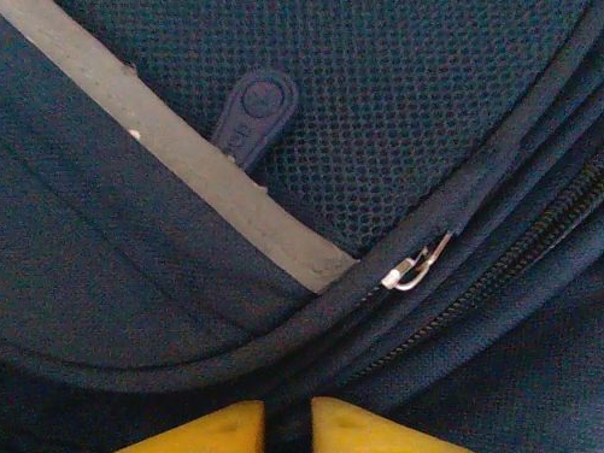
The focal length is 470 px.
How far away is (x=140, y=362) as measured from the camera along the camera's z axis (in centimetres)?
9.0

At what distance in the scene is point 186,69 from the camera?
0.316 ft

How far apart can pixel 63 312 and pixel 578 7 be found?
0.382ft

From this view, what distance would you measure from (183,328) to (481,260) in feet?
0.198

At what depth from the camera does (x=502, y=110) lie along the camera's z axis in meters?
0.091

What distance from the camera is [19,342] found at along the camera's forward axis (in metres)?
0.090

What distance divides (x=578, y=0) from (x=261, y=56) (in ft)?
0.201

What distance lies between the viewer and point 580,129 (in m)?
0.094

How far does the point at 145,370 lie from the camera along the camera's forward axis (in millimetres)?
90

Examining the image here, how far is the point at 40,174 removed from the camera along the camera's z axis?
96mm

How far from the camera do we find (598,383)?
0.308 ft

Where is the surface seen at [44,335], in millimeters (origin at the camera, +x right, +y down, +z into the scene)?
(-52, 22, 91)

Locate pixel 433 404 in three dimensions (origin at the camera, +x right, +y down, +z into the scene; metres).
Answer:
(0.027, 0.037, 0.096)

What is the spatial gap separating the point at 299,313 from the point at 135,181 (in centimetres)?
4.1

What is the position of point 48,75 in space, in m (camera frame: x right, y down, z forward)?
(-0.050, -0.030, 0.091)

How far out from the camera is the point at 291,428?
9.2 cm

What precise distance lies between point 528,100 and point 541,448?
0.067 m

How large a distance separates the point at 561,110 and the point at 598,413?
60 mm
